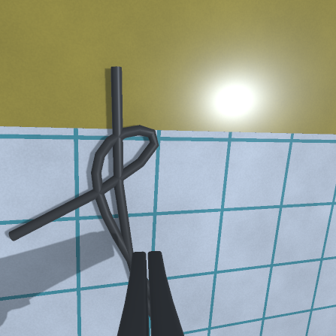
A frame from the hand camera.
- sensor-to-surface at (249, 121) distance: 13 cm.
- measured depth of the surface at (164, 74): 11 cm.
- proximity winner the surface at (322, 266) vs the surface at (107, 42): The surface at (107, 42).
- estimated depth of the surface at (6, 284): 11 cm.
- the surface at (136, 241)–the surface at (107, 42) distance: 9 cm.
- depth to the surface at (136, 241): 12 cm.
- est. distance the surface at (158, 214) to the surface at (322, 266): 12 cm.
